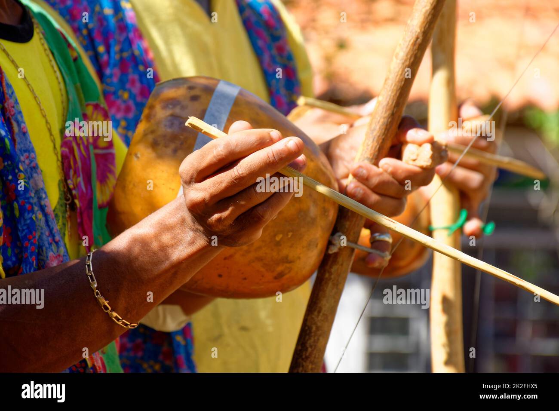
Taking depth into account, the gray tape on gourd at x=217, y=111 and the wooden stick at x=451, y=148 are 0.29 metres apart.
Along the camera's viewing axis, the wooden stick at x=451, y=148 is 1.06 metres out.
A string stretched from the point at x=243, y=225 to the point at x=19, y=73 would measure 0.26 metres.
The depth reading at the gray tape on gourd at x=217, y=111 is 0.89 metres.
